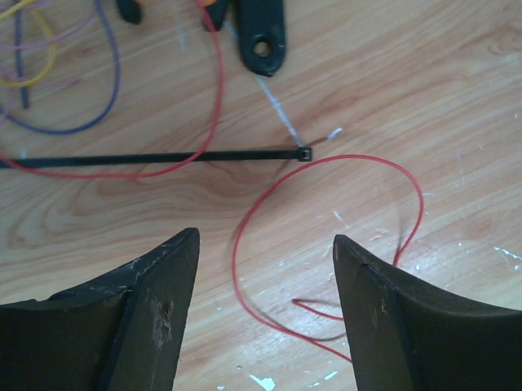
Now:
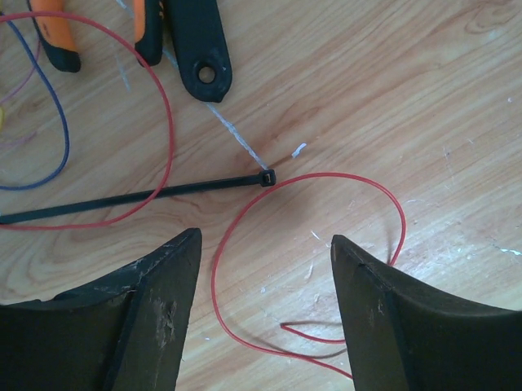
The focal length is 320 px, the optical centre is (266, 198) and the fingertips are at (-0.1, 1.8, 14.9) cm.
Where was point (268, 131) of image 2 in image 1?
[309, 112]
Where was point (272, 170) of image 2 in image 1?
[310, 148]
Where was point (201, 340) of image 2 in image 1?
[213, 310]
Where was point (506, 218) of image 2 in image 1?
[502, 220]
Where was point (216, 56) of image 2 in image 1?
[276, 33]
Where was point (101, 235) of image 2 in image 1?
[130, 190]
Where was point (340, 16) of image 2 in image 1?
[388, 19]
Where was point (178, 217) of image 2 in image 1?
[210, 183]
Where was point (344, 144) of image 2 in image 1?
[376, 133]
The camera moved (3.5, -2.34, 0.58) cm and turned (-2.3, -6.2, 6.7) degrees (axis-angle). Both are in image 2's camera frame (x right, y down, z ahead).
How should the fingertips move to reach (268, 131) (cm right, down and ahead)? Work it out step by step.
Match in image 1: (309, 112)
Lens distortion: small
Corrected for the turn = (309, 112) rotated by (2.3, 6.2, -6.7) degrees = (334, 90)
Disparity in x = 334 - 268 = 66 px
Pixels from centre = 334 - 266 = 68 px
Depth = (focal length * move right - pixels from centre * move ahead) / disparity = (320 * 3.5 - 68 * 0.58) / 66 = (1120 - 39.44) / 66 = 1080.56 / 66 = 16.4 cm
Right of the camera = (x - centre x) * depth / focal length = (268 - 266) * 16.4 / 320 = 0.1 cm
Down from the camera = (y - centre y) * depth / focal length = (131 - 198) * 16.4 / 320 = -3.4 cm
From the fingertips = (right, down, depth) - fingertips = (0.1, -3.4, 16.4) - (-0.1, 1.8, 14.9) = (0.2, -5.2, 1.5) cm
Between the fingers? no
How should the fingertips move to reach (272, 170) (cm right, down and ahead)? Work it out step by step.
Match in image 1: (310, 148)
Lens distortion: small
Corrected for the turn = (310, 148) rotated by (2.3, 6.2, -6.7) degrees = (339, 127)
Disparity in x = 339 - 272 = 67 px
Pixels from centre = 339 - 266 = 73 px
Depth = (focal length * move right - pixels from centre * move ahead) / disparity = (320 * 3.5 - 73 * 0.58) / 67 = (1120 - 42.34) / 67 = 1077.66 / 67 = 16.1 cm
Right of the camera = (x - centre x) * depth / focal length = (272 - 266) * 16.1 / 320 = 0.3 cm
Down from the camera = (y - centre y) * depth / focal length = (170 - 198) * 16.1 / 320 = -1.4 cm
From the fingertips = (right, down, depth) - fingertips = (0.3, -1.4, 16.1) - (-0.1, 1.8, 14.9) = (0.4, -3.2, 1.2) cm
Between the fingers? no
